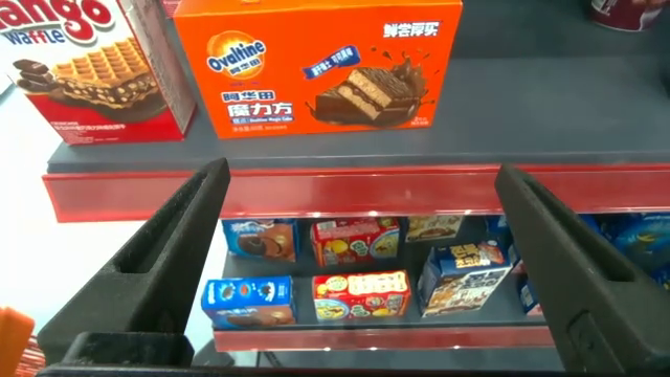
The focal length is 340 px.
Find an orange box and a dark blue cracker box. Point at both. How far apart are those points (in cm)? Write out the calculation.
Orange box: pixel (310, 66), depth: about 21.3 cm
Dark blue cracker box: pixel (247, 303), depth: about 45.6 cm
Difference in the image plane: about 24.7 cm
Depth difference = 45.6 - 21.3 = 24.3 cm
Straight-line distance = sqrt(difference in the image plane^2 + depth difference^2) = sqrt(24.7^2 + 24.3^2) = 34.6 cm
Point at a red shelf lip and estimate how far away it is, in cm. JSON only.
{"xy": [443, 189], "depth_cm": 23.4}
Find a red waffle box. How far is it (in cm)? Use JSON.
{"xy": [94, 68], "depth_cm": 19.6}
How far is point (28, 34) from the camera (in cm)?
18.0
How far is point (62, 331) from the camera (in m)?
0.064
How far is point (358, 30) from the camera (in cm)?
19.5
